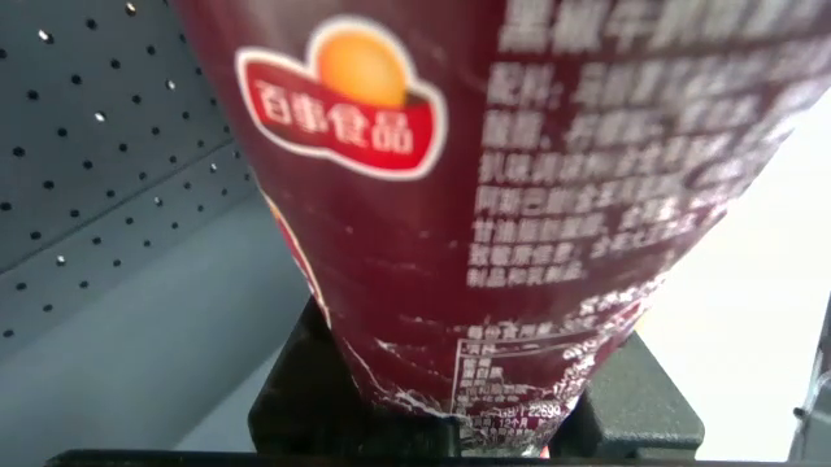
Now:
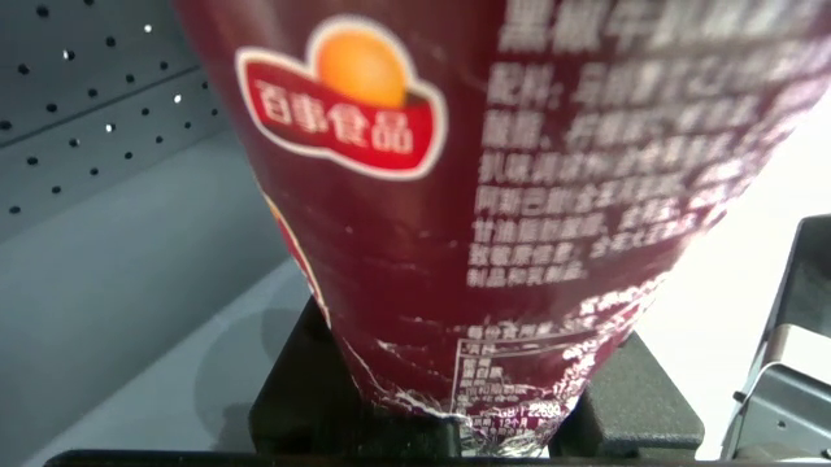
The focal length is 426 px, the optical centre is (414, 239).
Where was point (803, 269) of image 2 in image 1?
out of view
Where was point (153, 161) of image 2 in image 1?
[197, 228]
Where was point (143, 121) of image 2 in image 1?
[186, 194]
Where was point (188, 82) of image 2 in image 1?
[222, 155]
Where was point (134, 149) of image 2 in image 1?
[179, 220]
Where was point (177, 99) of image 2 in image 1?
[213, 166]
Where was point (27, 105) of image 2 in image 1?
[90, 194]
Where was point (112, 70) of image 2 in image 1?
[157, 154]
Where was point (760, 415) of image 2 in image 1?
[823, 434]
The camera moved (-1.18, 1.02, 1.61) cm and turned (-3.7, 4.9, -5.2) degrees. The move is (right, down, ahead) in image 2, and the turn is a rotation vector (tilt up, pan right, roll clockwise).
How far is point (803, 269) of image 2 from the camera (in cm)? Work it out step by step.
Same point in image 1: out of view, so can't triangulate
Depth ≈ 44.7 cm
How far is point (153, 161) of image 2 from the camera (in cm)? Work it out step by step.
Same point in image 1: (197, 228)
Lens distortion: small
Corrected for the turn = (197, 228) rotated by (3.7, -4.9, 5.2) degrees = (151, 177)
Disparity in y = 177 - 161 = 16 px
Pixels from centre = 177 - 239 = -62 px
Depth = (focal length × move down - pixels from centre × move ahead) / disparity = (426 × 1.02 - (-62) × 1.61) / 16 = (434.52 - (-99.82)) / 16 = 534.34 / 16 = 33.4 cm
